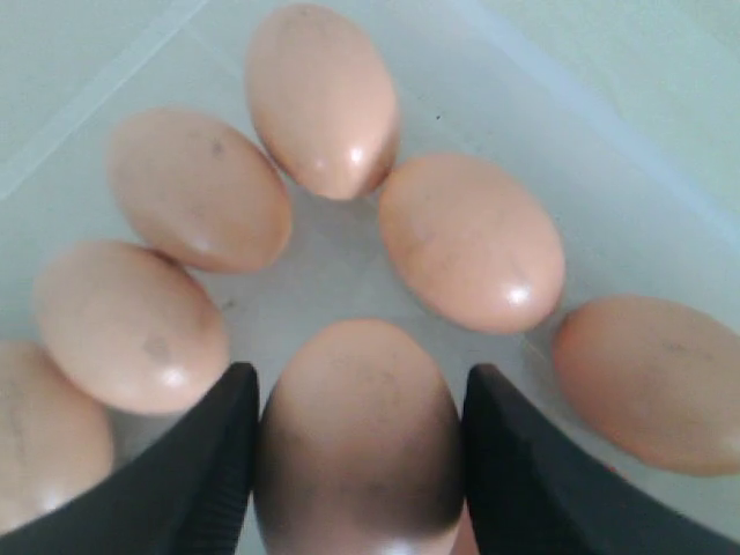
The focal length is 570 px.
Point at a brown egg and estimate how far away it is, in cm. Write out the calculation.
Position in the image: (468, 237)
Edges: (397, 169), (545, 316)
Span in pixels = √((545 - 397)² + (316 - 169)²) = 209 px
Physical span ≈ 5.8 cm
Distance from the camera = focal length · physical span / span in pixels = 570 · 5.8 / 209 = 15.8 cm
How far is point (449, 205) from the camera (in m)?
0.153
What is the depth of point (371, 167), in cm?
16.5
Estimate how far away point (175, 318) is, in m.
0.158
